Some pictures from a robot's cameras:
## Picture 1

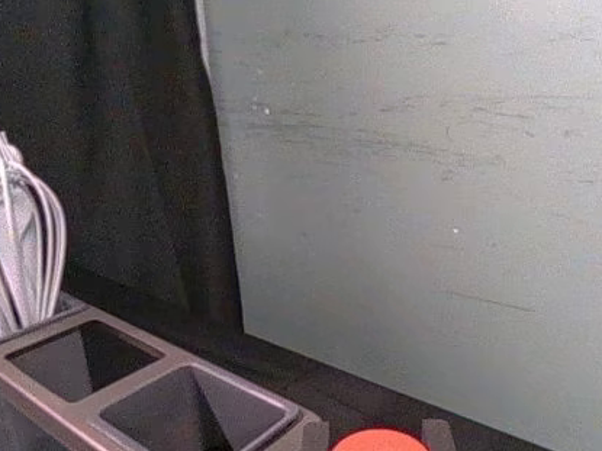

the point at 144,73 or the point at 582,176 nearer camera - the point at 582,176
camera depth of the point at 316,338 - 97 cm
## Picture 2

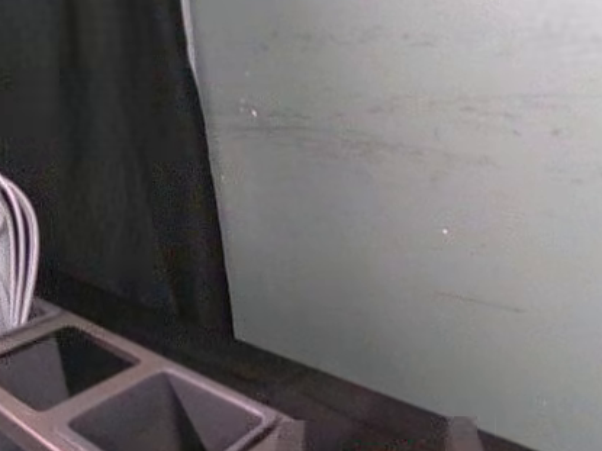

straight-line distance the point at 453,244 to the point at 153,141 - 50 cm
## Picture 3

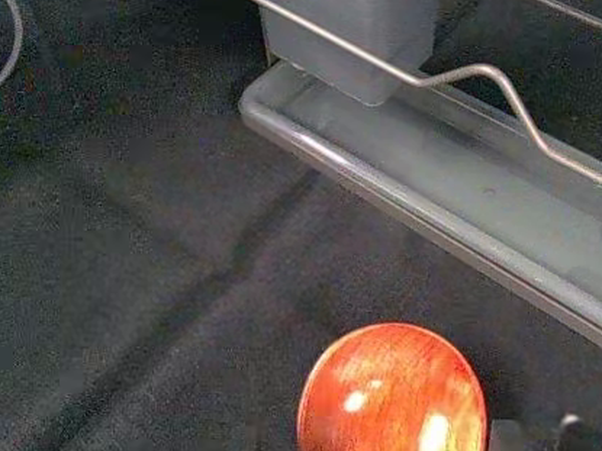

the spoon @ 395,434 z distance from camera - 18 cm
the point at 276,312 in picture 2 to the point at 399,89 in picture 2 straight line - 45 cm
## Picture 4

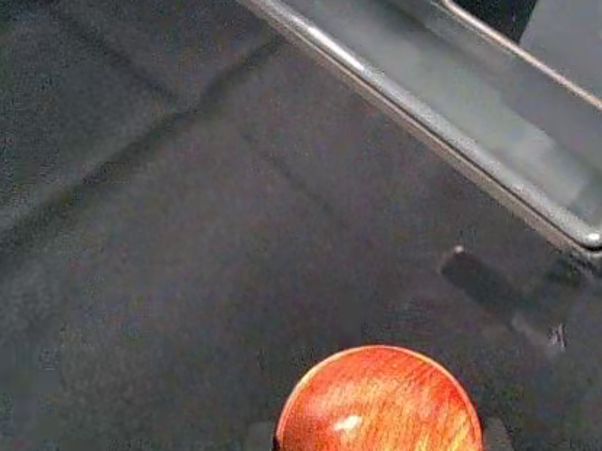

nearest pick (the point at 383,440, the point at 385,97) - the point at 383,440
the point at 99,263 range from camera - 25 cm
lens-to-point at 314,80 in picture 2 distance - 80 cm
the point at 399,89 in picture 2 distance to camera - 72 cm
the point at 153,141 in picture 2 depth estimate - 93 cm
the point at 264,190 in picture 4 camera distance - 27 cm
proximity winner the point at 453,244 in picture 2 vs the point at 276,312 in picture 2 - the point at 453,244 in picture 2
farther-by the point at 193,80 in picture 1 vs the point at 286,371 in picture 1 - 40 cm
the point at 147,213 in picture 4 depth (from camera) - 26 cm
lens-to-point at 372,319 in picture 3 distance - 23 cm
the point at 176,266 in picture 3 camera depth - 25 cm
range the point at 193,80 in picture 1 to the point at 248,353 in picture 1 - 52 cm
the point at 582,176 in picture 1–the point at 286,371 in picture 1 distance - 39 cm
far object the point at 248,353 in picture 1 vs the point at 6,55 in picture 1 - the point at 6,55 in picture 1
